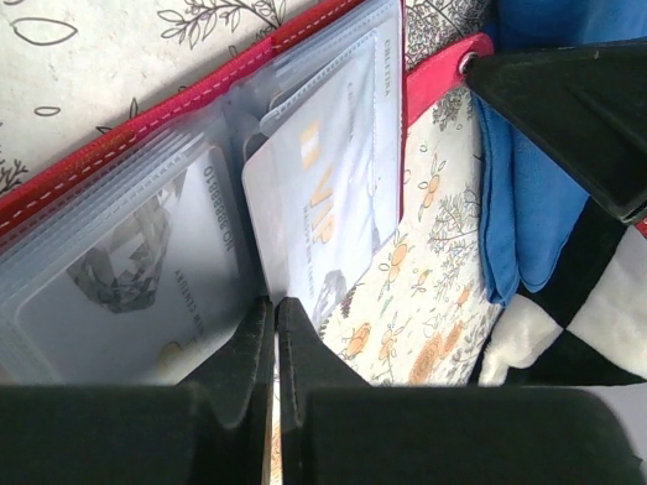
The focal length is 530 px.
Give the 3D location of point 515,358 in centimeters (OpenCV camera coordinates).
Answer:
(17.0, 10.3, 48.6)

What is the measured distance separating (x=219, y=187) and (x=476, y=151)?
0.637 ft

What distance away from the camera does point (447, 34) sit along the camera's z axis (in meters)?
0.206

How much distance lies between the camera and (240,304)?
0.460 feet

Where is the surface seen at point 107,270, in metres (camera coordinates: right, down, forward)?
(-0.041, 0.005, 0.098)

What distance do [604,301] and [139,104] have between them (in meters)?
0.464

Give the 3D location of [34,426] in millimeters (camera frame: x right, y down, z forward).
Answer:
(-18, 11, 31)

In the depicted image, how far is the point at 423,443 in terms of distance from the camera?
32mm

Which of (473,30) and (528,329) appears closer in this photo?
(473,30)

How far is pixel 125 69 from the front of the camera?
0.104 m

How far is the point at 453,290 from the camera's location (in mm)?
339

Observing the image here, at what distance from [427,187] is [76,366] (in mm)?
182

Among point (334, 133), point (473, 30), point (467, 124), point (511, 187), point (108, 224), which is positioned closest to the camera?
point (108, 224)

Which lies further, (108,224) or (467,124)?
(467,124)

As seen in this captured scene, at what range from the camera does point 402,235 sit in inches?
9.62

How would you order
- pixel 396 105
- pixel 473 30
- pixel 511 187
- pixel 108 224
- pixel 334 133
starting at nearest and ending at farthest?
1. pixel 108 224
2. pixel 334 133
3. pixel 396 105
4. pixel 473 30
5. pixel 511 187

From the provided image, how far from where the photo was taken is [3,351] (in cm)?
8.7

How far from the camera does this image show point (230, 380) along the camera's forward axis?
8.5 cm

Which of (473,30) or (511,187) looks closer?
(473,30)

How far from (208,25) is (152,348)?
73mm

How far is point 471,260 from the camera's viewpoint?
34.7 centimetres

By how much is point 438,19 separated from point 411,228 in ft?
0.302

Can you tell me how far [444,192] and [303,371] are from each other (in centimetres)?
19.2
